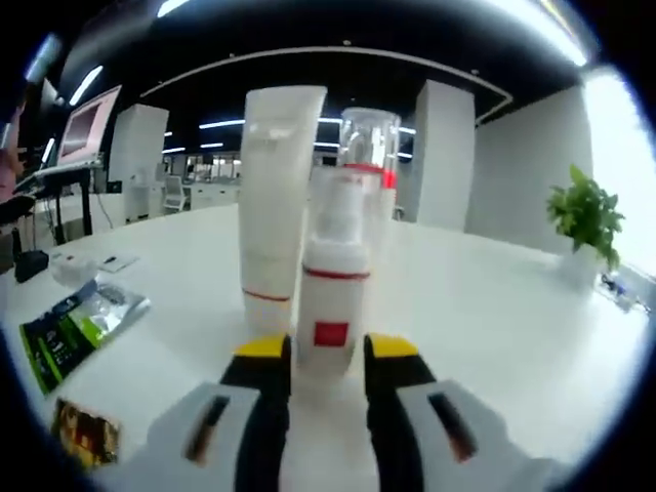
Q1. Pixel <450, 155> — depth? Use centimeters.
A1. Estimated at 222.7 centimeters.

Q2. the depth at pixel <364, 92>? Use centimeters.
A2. That's 298.7 centimeters.

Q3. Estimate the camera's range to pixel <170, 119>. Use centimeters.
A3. Depth: 365.8 centimeters.

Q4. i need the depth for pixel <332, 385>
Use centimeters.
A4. Approximately 11.3 centimeters.

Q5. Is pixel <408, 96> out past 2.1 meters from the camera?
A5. Yes.

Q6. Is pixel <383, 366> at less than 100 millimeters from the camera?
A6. Yes.

